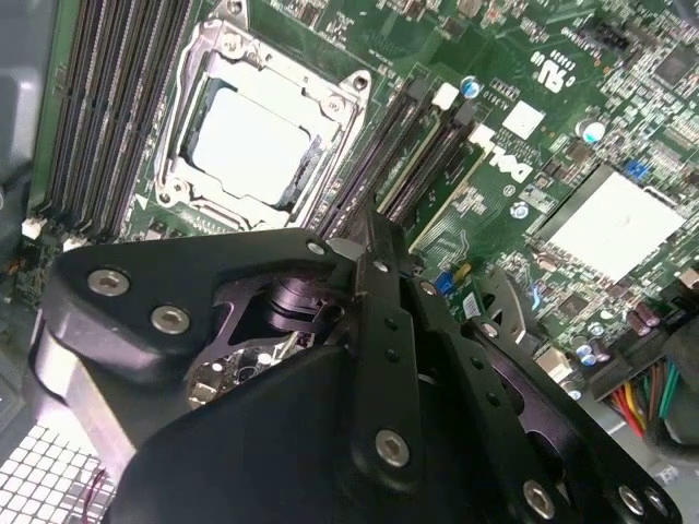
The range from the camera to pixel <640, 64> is 167 millimetres.
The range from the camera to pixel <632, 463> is 92 millimetres.
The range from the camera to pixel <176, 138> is 192 millimetres.
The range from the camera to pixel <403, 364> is 84 millimetres.
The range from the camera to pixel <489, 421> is 79 millimetres.
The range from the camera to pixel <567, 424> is 98 millimetres.
